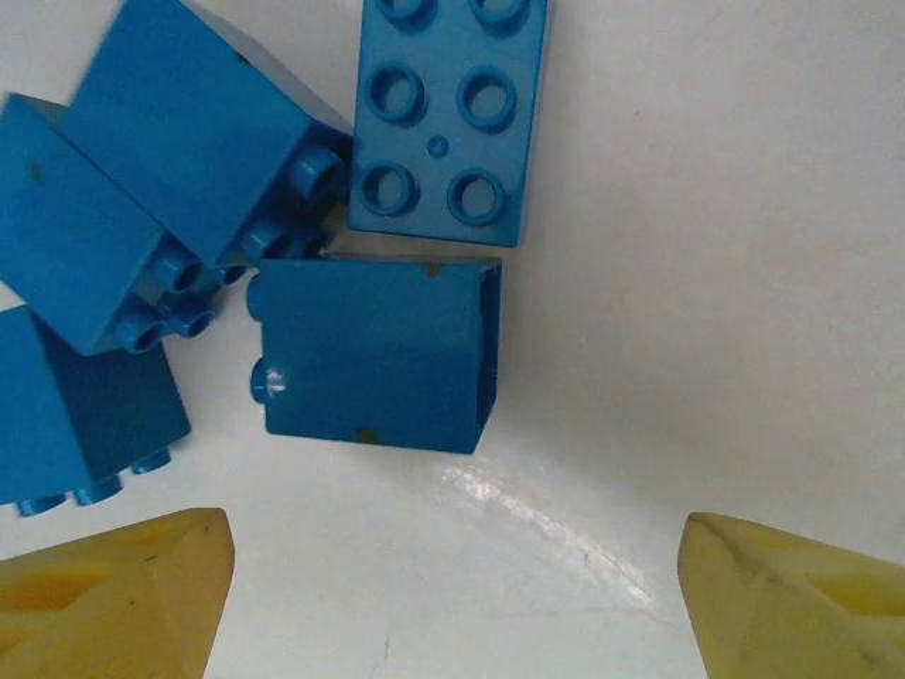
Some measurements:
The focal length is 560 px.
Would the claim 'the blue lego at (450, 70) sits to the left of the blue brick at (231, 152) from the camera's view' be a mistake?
yes
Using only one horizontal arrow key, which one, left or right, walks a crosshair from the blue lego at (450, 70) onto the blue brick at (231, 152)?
left
